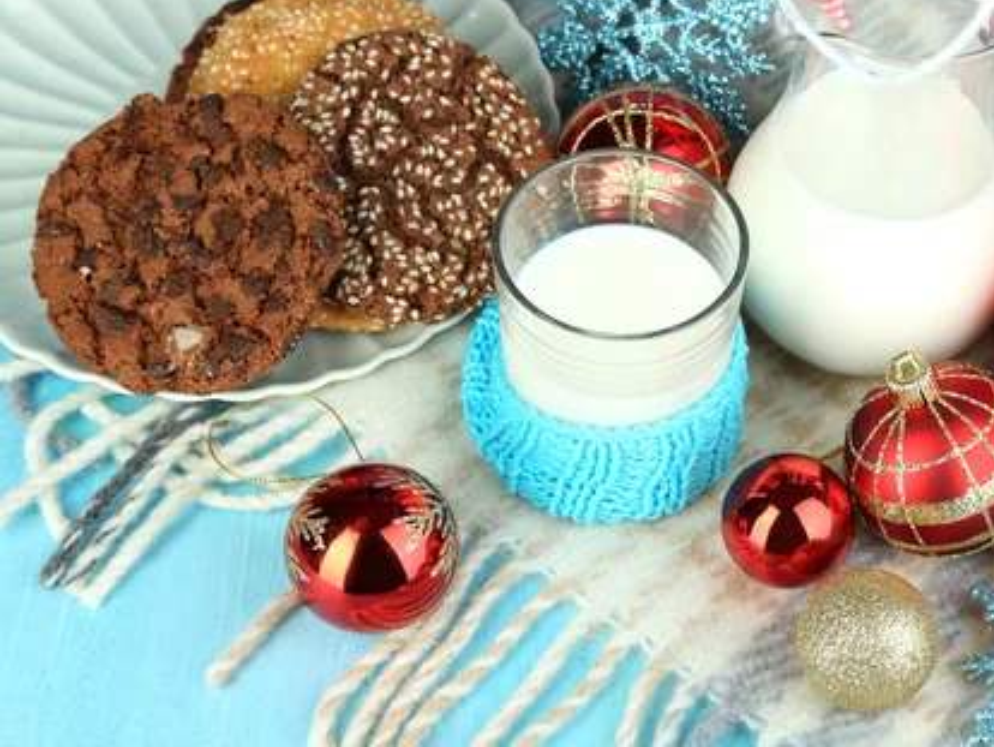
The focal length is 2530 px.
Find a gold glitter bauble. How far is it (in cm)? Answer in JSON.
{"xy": [867, 640], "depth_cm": 71.6}
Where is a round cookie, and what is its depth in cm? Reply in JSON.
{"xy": [188, 243], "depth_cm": 76.3}
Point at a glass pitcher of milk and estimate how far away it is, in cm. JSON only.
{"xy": [923, 142], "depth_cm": 76.4}
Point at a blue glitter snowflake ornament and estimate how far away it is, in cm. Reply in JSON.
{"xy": [651, 10], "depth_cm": 84.6}
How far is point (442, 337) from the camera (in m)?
0.83
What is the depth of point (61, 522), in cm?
76.5
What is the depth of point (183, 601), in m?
0.76
